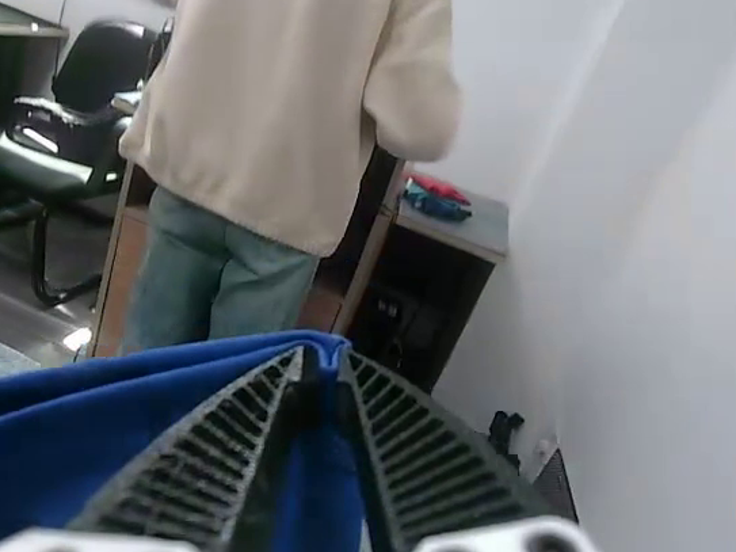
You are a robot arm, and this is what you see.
When you look at this photo, can you tell me which of the two, point <496, 117> or the person near <286, 96>, is positioned farther away from the camera that took it?
=> point <496, 117>
Please tell me the depth of point <237, 156> as seen from the camera. I need it in inches. Digits only.
=> 40.2
If you stretched a string from point <595, 288> straight to the person near <286, 96>, how long would it be in inches? Digits only.
=> 31.5
Quick sanity check: point <538, 377> more than 32 in out from the camera?
=> yes
Estimate the distance from the camera to point <228, 469>. I need it in inches. Digits only.
=> 3.7
State how much farther from the camera point <595, 288> is than point <710, 431>. I need it in inches. Digits only.
=> 19.2
does point <130, 507> exceed 2 in in distance from the camera
=> yes
Measure the straight-line distance from point <228, 469> to point <237, 156>. I need it in inches. Digits only.
=> 38.4
